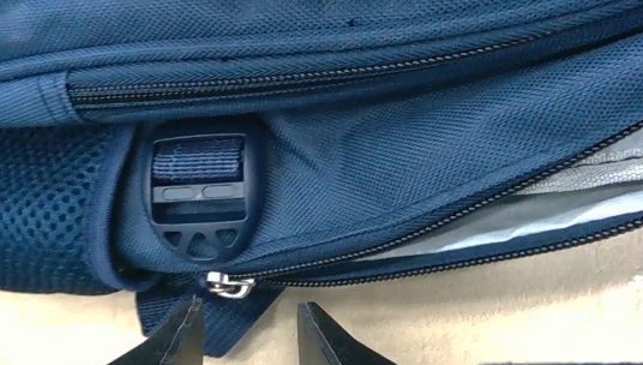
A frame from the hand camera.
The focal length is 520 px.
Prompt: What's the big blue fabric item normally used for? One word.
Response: Carrying

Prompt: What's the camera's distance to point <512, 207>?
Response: approximately 13.2 cm

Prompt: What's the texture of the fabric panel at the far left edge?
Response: Mesh with small holes

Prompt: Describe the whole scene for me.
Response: A close-up of a navy blue bag lying on a light beige surface, with a dark plastic strap buckle on its side. The lower zipper is partly open, showing a pale grey lining, and its metal slider sits near the buckle. Two dark gripper fingertips poke in from the bottom edge.

